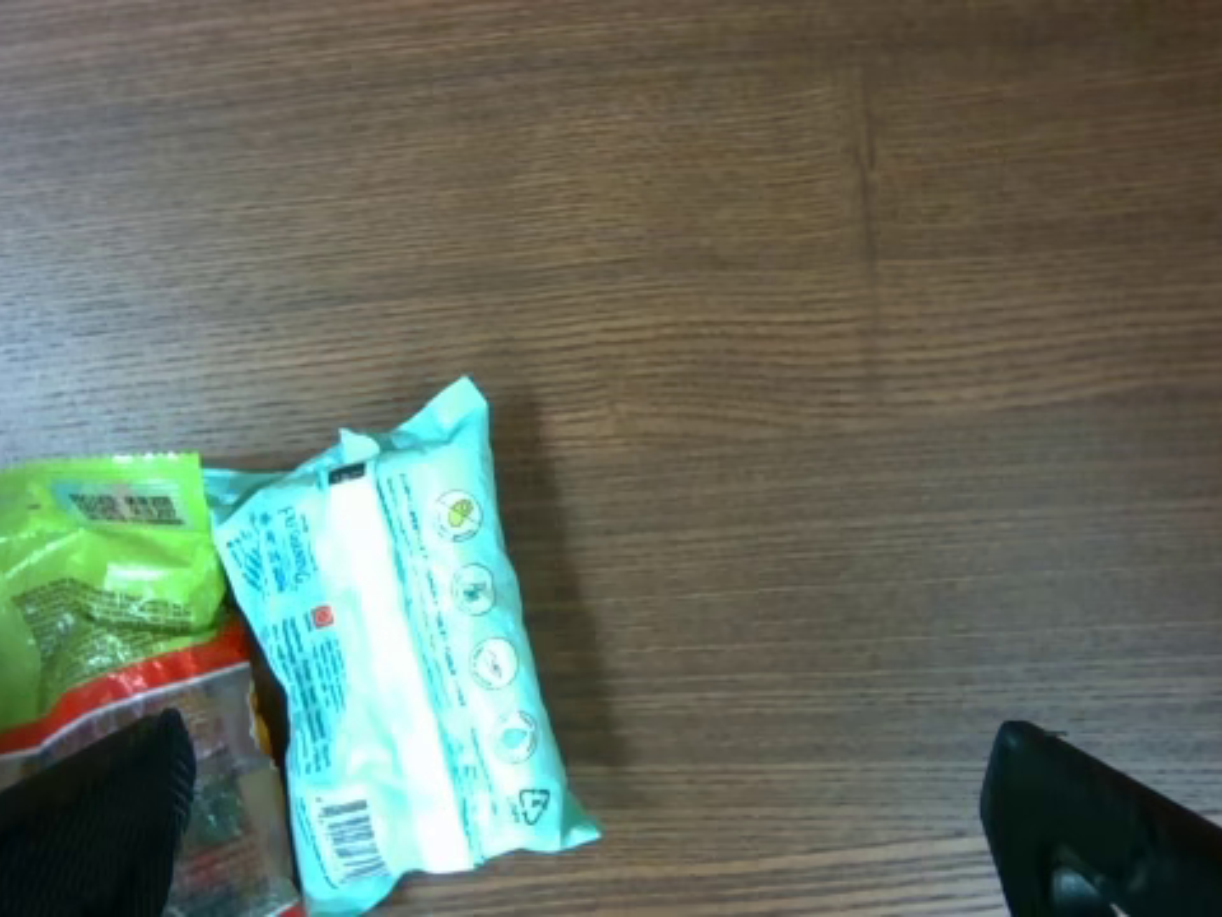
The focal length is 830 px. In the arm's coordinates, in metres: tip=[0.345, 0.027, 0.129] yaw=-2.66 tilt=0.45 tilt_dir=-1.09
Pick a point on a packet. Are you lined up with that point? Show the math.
Packet: at (3, 620)
Where the gripper would land: (589, 591)
Error right in the image ≈ -0.161 m
Error up in the image ≈ -0.008 m
Image right, in the arm's axes = (cos(yaw), sin(yaw)) = (cos(-2.66), sin(-2.66)) = (-0.886, -0.463)
Image up, in the arm's axes = (-sin(yaw), cos(yaw)) = (0.463, -0.886)
Move = error right × image right + error up × image up = -0.161 × (-0.886, -0.463) + (-0.008) × (0.463, -0.886) = (0.139, 0.082) m
New position = tip + move = (0.345, 0.027) + (0.139, 0.082) = (0.484, 0.109) m
Distance to move = √(0.139² + 0.082²) = 0.161 m
Lined up (within 0.02 m)? 0.161 ≥ 0.02, so no
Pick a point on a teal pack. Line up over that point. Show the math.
Teal pack: at (360, 543)
Where the gripper would land: (589, 591)
Error right in the image ≈ -0.057 m
Error up in the image ≈ 0.015 m
Image right, in the arm's axes = (cos(yaw), sin(yaw)) = (cos(-2.66), sin(-2.66)) = (-0.886, -0.463)
Image up, in the arm's axes = (-sin(yaw), cos(yaw)) = (0.463, -0.886)
Move = error right × image right + error up × image up = -0.057 × (-0.886, -0.463) + 0.015 × (0.463, -0.886) = (0.057, 0.013) m
New position = tip + move = (0.345, 0.027) + (0.057, 0.013) = (0.402, 0.040) m
Distance to move = √(0.057² + 0.013²) = 0.058 m
Lined up before the move (within 0.02 m)? 0.058 ≥ 0.02, so no
